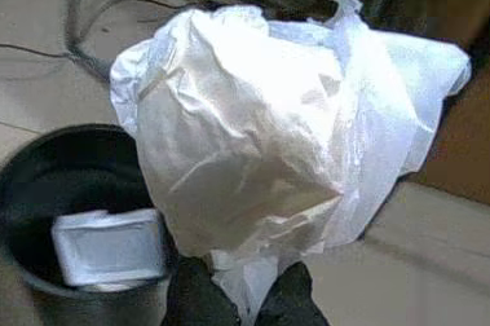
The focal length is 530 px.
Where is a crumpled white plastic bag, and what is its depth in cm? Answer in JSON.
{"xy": [264, 142], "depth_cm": 7.5}
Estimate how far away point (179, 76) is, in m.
0.078
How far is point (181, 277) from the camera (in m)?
0.082
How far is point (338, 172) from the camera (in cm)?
8.0
